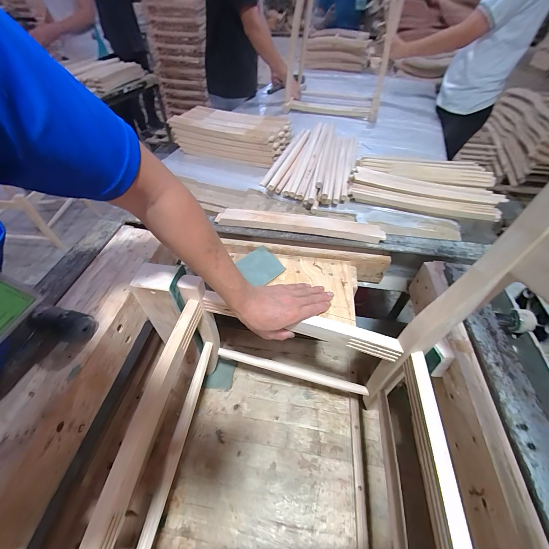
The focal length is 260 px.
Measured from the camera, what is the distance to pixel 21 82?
183 millimetres

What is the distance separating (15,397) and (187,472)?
462mm

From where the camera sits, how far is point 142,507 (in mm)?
622

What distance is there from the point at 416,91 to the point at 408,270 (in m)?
1.346

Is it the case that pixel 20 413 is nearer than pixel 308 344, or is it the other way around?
pixel 20 413

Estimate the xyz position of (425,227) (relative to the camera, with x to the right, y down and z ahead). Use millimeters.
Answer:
(414, -129, 720)

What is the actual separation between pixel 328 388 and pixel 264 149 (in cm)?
79.9

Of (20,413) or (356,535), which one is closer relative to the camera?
(20,413)

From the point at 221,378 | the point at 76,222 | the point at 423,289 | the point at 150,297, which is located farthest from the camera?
the point at 76,222

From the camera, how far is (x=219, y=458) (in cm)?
68.4

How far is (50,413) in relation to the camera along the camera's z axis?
14.00 inches

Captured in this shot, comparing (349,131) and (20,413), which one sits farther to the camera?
(349,131)

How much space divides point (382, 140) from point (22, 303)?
1.232 m

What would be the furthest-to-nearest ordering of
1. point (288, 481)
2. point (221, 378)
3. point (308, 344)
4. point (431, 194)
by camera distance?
point (308, 344)
point (221, 378)
point (431, 194)
point (288, 481)

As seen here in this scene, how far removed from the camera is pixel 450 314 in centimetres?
36.4

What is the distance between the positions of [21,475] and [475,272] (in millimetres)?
610

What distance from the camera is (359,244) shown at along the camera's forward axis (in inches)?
23.58

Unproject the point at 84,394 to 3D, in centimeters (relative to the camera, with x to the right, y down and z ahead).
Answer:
(-29.5, 18.6, 40.8)

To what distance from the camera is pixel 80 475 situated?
0.614 m

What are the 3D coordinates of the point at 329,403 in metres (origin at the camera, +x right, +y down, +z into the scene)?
(0.163, 0.382, 0.777)

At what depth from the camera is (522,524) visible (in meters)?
0.298

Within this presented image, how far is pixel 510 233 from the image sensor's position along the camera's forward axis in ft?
0.954

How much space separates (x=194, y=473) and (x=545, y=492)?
26.67 inches
